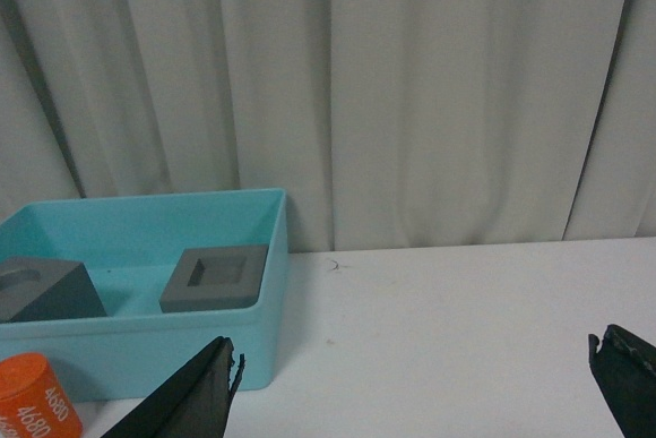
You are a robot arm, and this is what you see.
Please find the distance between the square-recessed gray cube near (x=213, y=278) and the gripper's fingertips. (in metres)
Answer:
0.377 m
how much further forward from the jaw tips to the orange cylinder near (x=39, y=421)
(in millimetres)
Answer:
148 mm
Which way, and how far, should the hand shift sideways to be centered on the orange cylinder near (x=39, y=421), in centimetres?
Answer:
left by 25.3 cm
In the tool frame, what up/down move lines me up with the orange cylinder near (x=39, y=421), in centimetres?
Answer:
down by 22.0 cm
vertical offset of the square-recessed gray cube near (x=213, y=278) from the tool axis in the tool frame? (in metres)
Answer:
down by 0.186 m
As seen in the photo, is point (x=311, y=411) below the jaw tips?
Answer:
yes
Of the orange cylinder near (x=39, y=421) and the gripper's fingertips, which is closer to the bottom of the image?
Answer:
the orange cylinder near (x=39, y=421)
